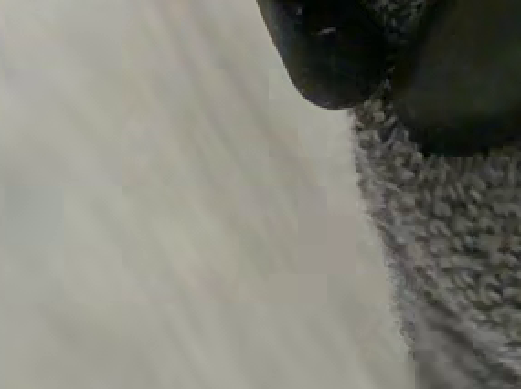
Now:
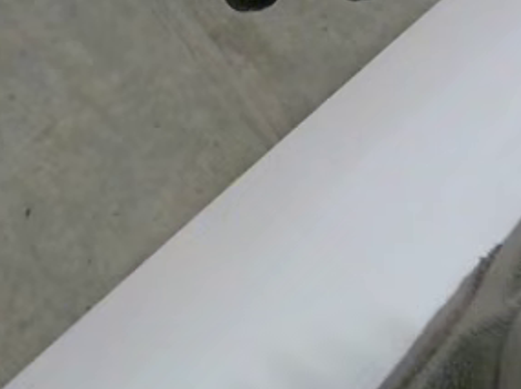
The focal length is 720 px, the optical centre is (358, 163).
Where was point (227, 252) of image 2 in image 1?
out of view
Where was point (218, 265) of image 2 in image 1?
out of view
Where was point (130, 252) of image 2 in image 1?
out of view
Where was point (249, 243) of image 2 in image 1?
out of view
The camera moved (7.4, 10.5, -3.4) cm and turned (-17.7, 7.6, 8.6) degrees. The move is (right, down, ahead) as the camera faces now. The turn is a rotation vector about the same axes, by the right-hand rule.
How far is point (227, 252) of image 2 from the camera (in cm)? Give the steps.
In image 1: out of view, so can't triangulate
Depth by eye ≈ 56.7 cm
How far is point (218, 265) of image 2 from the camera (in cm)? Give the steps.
In image 1: out of view, so can't triangulate
Depth by eye ≈ 55.9 cm
